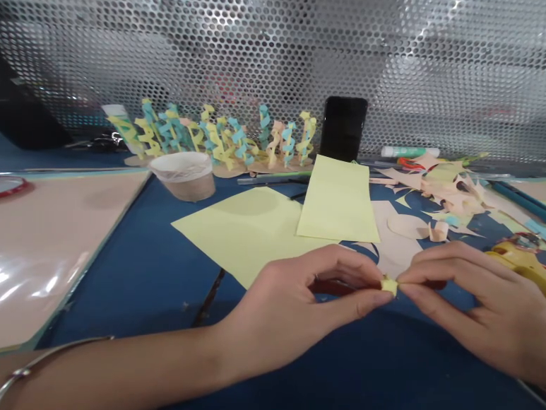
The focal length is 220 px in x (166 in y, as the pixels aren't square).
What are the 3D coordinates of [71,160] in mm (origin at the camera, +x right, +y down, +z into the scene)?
(-375, -117, 509)

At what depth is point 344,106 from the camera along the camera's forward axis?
0.366 metres

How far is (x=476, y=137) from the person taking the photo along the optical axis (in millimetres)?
369

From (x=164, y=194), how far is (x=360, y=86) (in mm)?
395

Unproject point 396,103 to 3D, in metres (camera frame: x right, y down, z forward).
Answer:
(0.221, -0.244, 0.351)

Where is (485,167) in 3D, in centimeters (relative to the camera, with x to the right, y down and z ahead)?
(47.1, -11.1, 40.6)

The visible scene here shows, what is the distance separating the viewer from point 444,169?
0.358 meters

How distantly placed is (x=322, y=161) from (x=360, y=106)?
14.7cm

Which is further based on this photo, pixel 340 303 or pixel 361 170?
pixel 361 170

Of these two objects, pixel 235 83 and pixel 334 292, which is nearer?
pixel 334 292

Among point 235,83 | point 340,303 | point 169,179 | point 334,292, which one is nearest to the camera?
point 340,303

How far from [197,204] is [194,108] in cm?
25.3

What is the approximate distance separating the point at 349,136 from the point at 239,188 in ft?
0.792

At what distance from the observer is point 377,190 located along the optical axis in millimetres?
361

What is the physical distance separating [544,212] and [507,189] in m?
0.076

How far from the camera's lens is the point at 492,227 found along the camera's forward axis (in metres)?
0.267

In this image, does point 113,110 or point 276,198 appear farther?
point 113,110

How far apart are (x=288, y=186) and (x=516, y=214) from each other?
368mm

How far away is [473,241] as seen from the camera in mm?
250

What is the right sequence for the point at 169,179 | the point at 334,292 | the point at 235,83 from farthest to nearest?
the point at 235,83, the point at 169,179, the point at 334,292

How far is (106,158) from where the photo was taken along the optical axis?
0.500 m

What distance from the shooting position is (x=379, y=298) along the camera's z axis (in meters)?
0.144

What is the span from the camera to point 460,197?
0.984 feet
